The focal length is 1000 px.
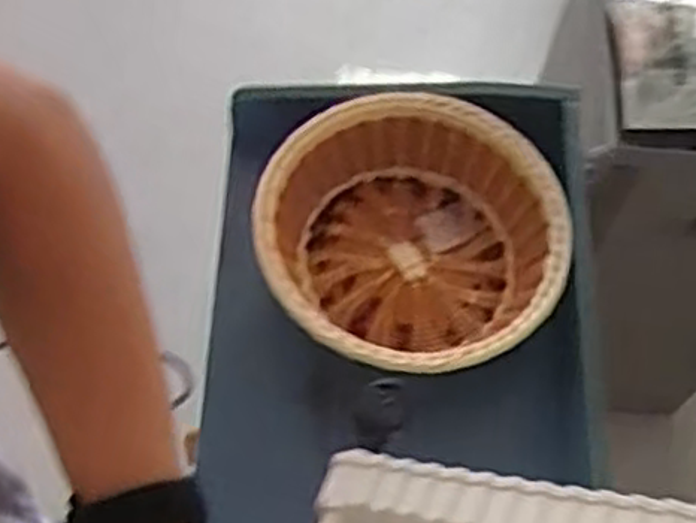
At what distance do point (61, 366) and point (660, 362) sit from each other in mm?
1170

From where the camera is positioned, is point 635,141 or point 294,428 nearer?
point 294,428

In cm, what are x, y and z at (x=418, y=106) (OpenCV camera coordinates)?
(5.9, -12.8, 83.8)

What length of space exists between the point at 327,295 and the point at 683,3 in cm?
55.7

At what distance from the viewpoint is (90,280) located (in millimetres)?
436

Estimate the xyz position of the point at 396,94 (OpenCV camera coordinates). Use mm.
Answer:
(40, -137, 830)

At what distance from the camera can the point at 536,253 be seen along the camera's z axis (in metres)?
0.814

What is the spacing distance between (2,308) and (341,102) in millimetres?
416

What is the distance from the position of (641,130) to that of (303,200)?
0.398 metres

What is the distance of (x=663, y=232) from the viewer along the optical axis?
118.9cm

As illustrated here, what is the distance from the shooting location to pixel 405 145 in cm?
86.8

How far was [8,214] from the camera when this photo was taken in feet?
1.407

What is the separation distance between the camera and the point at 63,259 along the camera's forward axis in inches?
17.08

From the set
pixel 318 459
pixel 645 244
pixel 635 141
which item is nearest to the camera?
pixel 318 459

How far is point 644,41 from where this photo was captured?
103.9 cm

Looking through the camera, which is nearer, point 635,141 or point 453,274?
point 453,274

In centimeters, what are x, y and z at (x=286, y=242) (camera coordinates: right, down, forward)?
(-4.9, -1.5, 79.9)

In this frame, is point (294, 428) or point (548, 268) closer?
point (548, 268)

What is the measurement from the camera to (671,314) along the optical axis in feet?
4.441

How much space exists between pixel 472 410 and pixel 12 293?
45.5 cm

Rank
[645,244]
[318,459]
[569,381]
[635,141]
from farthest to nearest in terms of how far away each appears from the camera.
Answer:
1. [645,244]
2. [635,141]
3. [318,459]
4. [569,381]

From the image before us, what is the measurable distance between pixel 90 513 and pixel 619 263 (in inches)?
37.01

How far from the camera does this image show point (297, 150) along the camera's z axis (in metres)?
0.812
